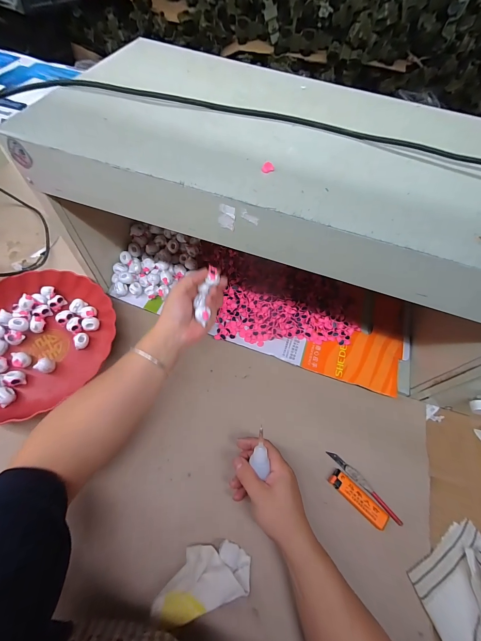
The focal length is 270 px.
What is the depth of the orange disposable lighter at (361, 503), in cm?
36.9
